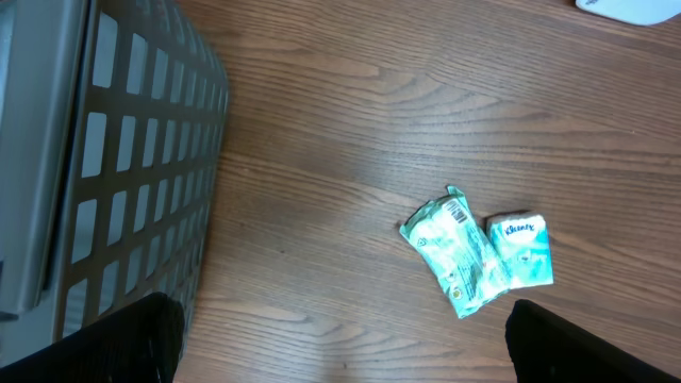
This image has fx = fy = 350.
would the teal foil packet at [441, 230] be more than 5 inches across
No.
